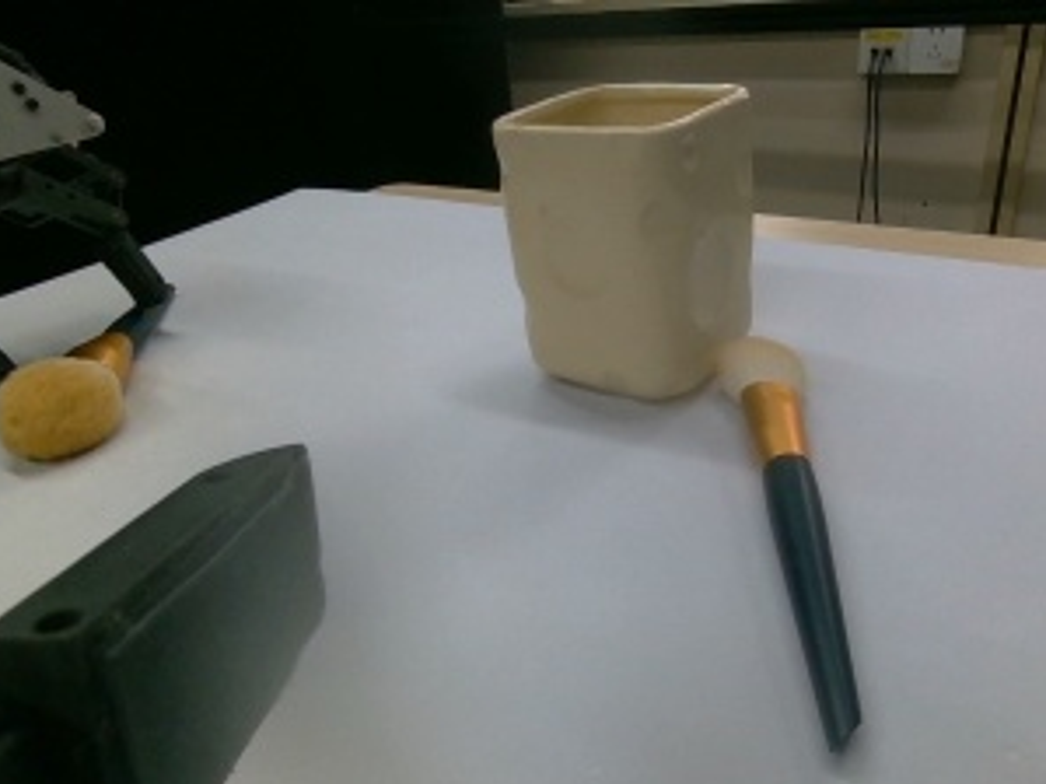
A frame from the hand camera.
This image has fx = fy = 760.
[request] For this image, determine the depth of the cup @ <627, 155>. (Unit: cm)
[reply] 25.3
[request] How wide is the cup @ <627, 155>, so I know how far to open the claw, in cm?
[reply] 9.5
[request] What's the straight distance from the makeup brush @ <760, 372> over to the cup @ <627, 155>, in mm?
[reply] 95
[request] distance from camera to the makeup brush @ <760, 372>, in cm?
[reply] 29.1
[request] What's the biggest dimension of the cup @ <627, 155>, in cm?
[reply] 13.5
